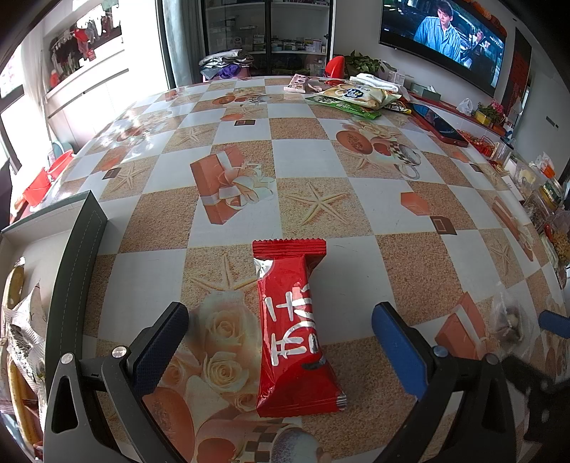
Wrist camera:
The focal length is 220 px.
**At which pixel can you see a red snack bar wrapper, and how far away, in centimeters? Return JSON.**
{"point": [295, 327], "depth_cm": 9}

